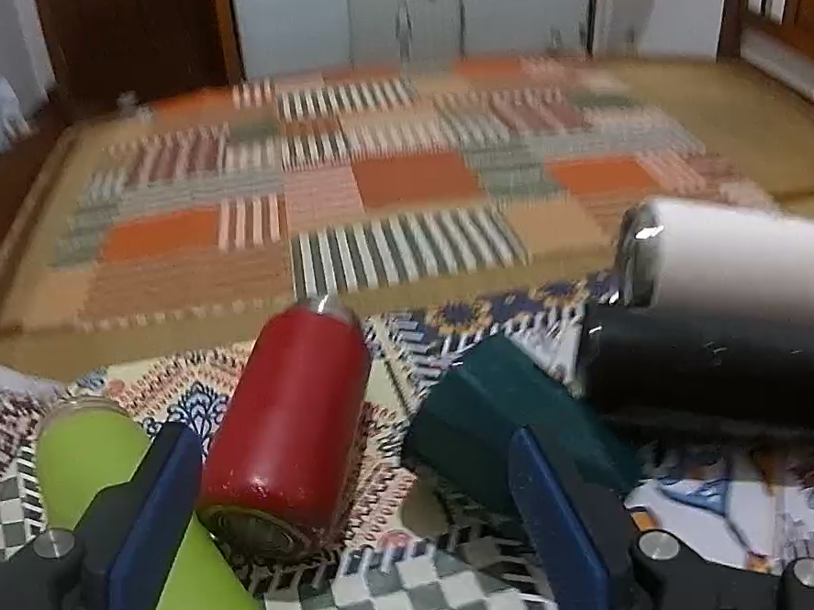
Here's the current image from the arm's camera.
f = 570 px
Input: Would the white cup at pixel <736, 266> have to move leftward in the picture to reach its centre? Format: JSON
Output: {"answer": "yes"}
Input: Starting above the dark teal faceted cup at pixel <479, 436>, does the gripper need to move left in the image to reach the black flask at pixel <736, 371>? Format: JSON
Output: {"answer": "no"}
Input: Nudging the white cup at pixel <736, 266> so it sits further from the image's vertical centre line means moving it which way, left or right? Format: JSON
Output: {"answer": "right"}
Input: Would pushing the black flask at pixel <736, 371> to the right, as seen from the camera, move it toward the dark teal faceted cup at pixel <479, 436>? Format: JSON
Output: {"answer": "no"}
